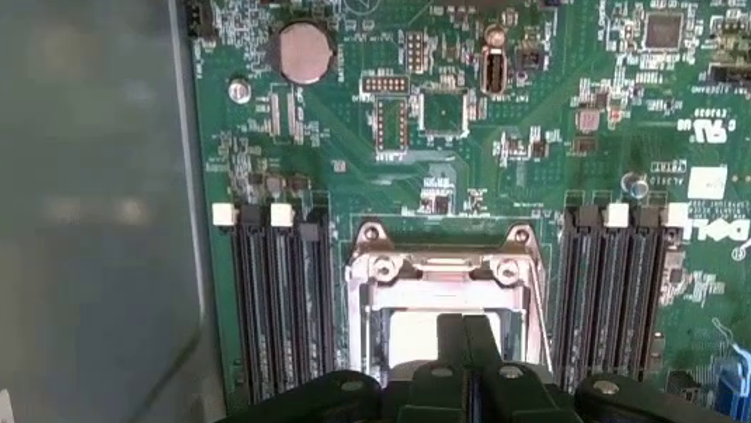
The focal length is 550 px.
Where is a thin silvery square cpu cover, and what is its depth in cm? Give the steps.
Position in the image: (444, 269)
Endpoints: (346, 301), (544, 293)
Size in the image = sqrt((544 - 346)^2 + (301 - 293)^2) = 198 px
Real size ≈ 7.5 cm
Distance from the camera = focal length * real size / size in the image = 550 * 7.5 / 198 = 20.8 cm
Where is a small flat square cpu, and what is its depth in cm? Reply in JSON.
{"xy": [414, 342], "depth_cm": 21.0}
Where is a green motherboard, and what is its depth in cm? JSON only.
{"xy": [600, 113], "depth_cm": 19.3}
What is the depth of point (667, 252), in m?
0.20
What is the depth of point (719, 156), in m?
0.20
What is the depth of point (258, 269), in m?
0.21
